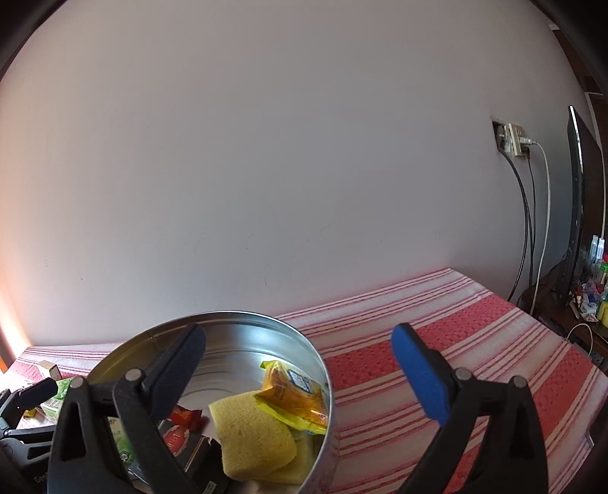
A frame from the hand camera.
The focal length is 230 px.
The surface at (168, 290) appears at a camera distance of 33.0 centimeters.
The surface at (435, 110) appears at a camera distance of 29.9 centimeters.
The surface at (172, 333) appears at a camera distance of 25.9 centimeters.
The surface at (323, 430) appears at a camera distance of 12.7 centimeters.
